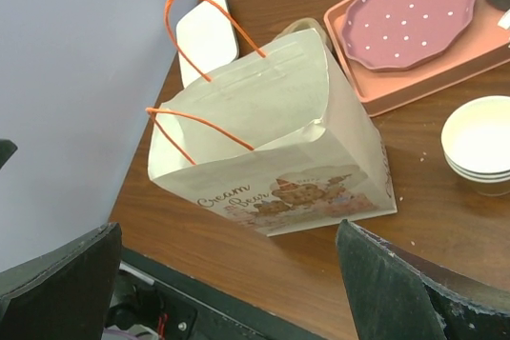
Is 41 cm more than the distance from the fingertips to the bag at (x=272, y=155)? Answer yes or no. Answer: yes
